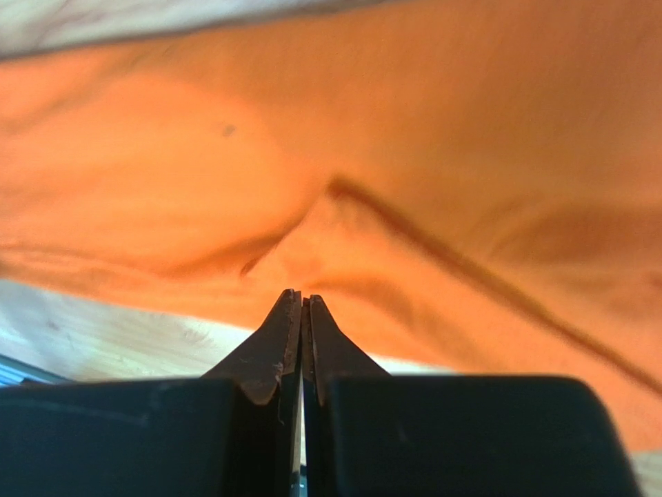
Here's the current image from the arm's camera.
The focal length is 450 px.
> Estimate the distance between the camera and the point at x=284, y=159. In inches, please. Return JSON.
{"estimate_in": 6.3}
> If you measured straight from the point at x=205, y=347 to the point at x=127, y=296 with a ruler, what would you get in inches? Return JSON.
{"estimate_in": 2.6}
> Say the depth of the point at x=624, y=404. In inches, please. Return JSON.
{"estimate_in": 6.7}
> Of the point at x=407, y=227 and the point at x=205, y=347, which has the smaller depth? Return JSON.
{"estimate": "point at x=407, y=227"}
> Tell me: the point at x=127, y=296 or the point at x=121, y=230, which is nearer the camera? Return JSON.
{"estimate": "point at x=121, y=230"}
